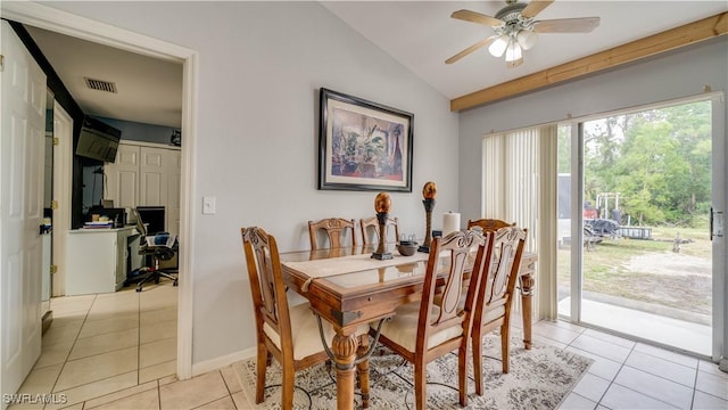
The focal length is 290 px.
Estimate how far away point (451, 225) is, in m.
2.203
